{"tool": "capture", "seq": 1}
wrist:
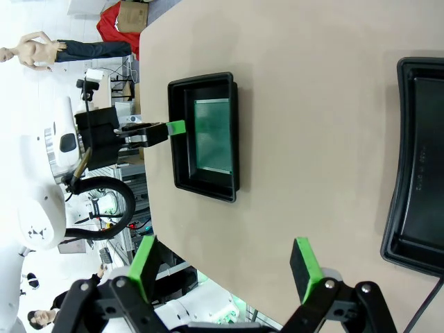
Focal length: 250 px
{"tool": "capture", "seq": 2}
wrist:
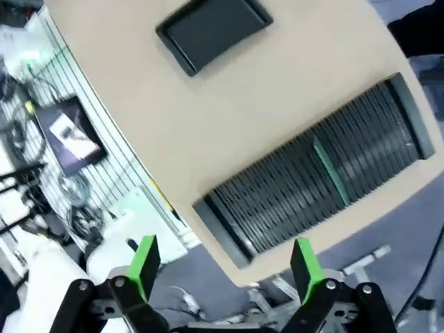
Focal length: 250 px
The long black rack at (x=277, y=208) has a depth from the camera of 48.6 centimeters.
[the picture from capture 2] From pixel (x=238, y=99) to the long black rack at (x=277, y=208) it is 23.0 centimeters.
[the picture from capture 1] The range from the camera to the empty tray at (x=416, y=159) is 18.5 centimeters.
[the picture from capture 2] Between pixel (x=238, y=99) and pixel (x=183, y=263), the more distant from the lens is pixel (x=183, y=263).
